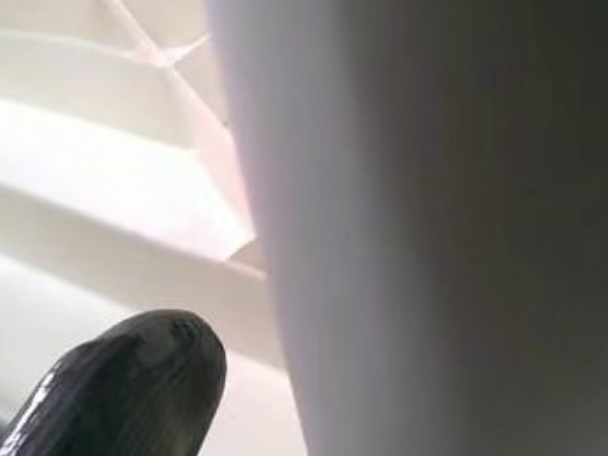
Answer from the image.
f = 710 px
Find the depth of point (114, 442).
6.7 cm.
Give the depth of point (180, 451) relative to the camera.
8.1 cm.
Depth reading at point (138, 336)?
8.2 cm.
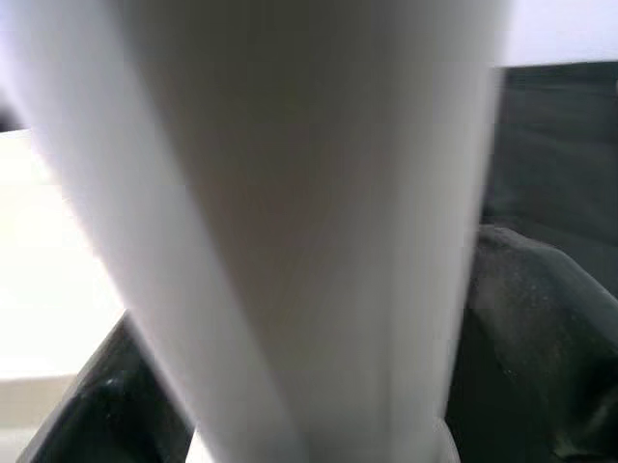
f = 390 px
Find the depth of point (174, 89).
3.9 cm.
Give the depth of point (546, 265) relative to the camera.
6.3 cm.
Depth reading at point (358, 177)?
4.3 cm.
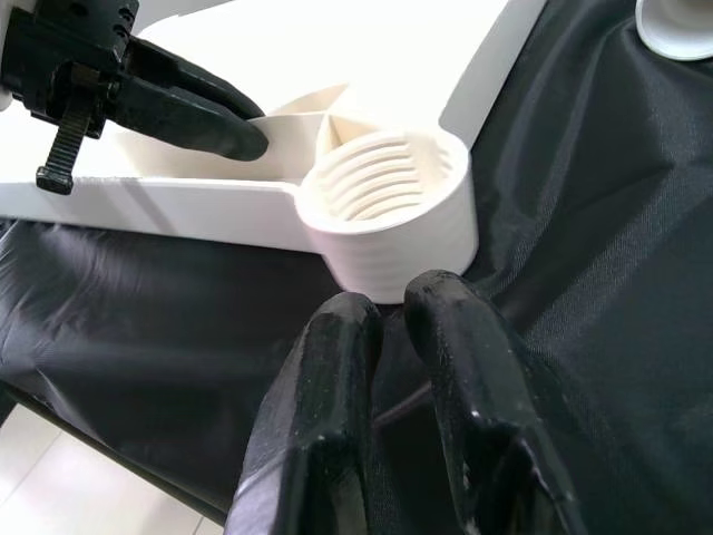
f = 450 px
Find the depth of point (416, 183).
15.1 cm.
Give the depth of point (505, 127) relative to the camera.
18.8 cm.
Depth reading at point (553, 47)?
21.4 cm.
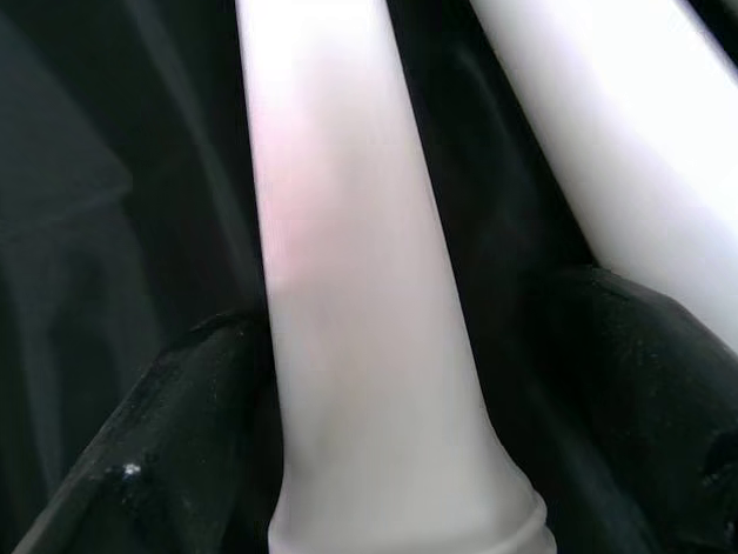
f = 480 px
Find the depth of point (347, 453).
7.6 cm.
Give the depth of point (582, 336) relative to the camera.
8.2 cm.
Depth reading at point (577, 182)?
9.4 cm.
